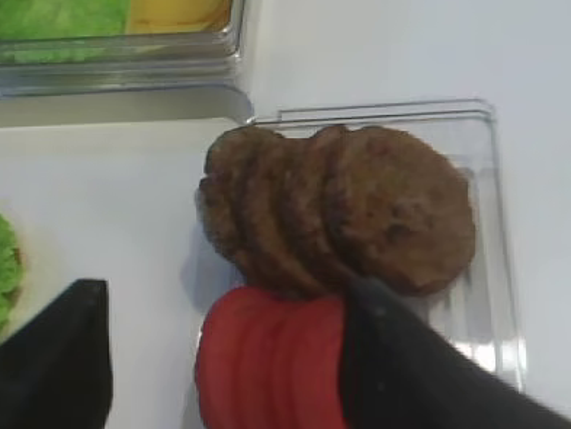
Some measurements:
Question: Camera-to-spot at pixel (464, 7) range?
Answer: Looking through the camera, the spot at pixel (464, 7) is about 18.6 inches away.

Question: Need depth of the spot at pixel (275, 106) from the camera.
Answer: As far as I can tell, the spot at pixel (275, 106) is 18.1 inches from the camera.

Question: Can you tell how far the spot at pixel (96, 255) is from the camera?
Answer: The camera's distance to the spot at pixel (96, 255) comes out to 16.9 inches.

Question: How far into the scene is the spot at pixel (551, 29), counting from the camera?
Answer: The camera's distance to the spot at pixel (551, 29) comes out to 17.9 inches.

